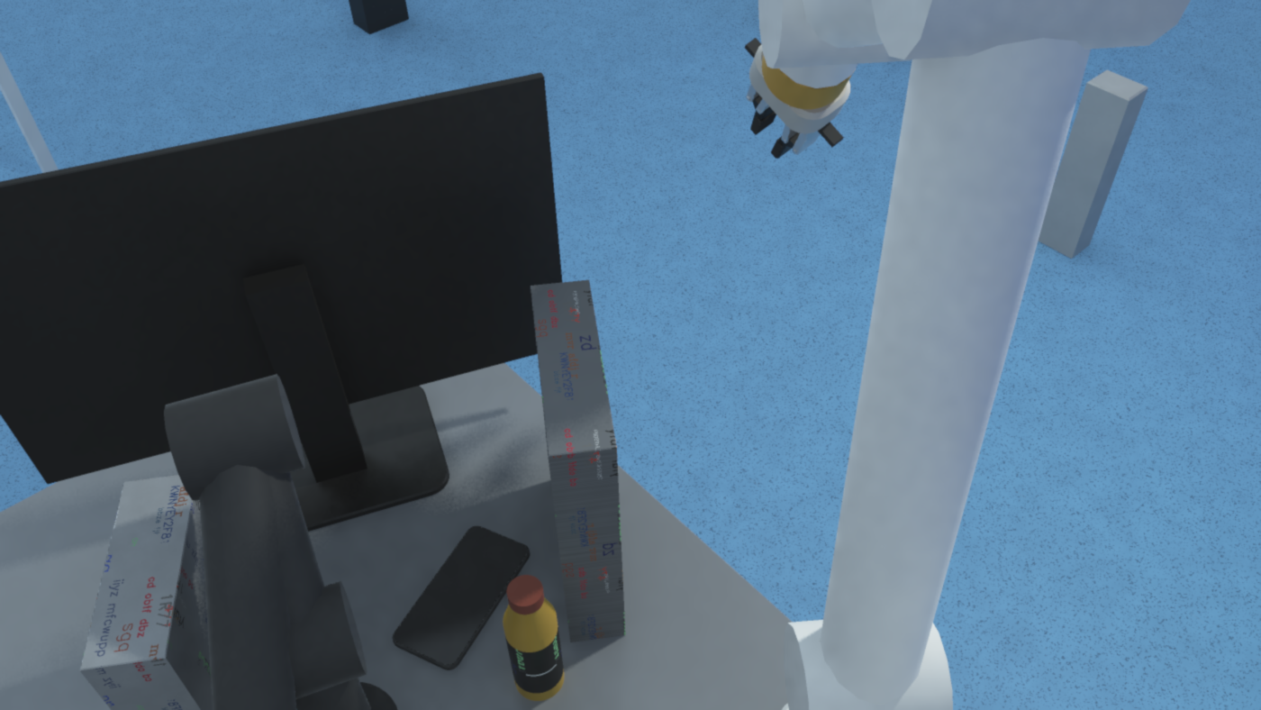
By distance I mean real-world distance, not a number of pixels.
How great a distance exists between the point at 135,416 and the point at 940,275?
2.672ft

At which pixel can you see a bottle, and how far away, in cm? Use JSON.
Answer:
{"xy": [532, 640], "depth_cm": 87.4}

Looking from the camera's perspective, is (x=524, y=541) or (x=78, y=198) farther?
(x=524, y=541)

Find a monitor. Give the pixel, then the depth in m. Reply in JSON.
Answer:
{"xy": [282, 286], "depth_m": 0.934}

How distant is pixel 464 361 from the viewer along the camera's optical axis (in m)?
1.11

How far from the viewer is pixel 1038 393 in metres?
2.33

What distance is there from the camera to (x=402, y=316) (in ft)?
3.41

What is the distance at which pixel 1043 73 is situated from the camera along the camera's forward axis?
42.7cm

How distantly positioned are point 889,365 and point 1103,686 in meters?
1.57

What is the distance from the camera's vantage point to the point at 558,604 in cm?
101.8

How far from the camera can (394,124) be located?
89.4cm

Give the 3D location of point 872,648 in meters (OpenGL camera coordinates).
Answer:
(0.162, -0.196, -0.696)

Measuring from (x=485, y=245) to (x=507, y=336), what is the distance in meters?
0.13

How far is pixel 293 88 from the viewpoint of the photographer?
10.883ft

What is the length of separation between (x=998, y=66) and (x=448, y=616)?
758 mm

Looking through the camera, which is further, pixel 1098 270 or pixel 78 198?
pixel 1098 270

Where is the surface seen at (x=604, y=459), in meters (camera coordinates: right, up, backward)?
(-0.020, -0.081, -0.803)

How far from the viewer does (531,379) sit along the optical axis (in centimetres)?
239.2

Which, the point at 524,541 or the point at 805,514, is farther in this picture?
the point at 805,514
